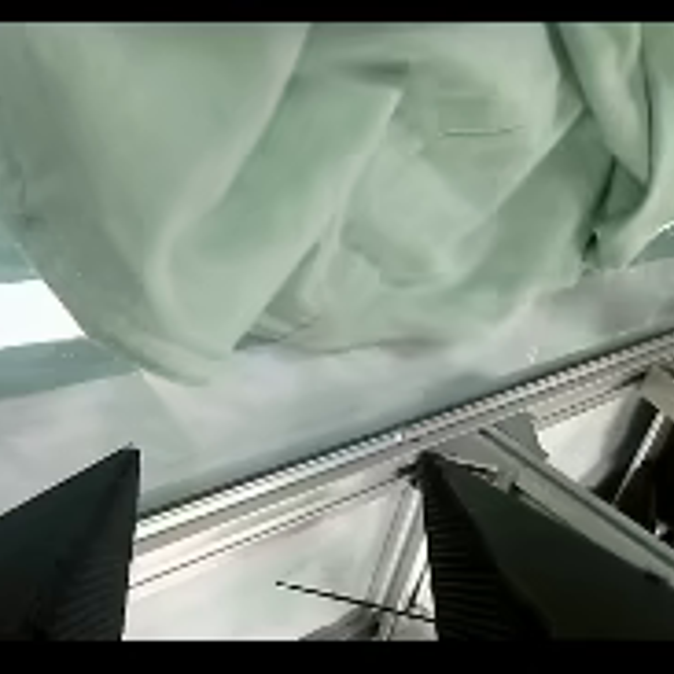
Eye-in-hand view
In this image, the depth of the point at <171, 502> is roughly 29.4 cm.
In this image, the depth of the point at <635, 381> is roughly 52.9 cm.
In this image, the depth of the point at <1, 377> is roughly 22.0 cm.
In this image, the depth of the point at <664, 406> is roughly 51.3 cm.
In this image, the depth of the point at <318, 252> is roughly 25.5 cm.
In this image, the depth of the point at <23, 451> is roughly 23.7 cm.
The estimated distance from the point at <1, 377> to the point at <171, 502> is 9.2 cm.
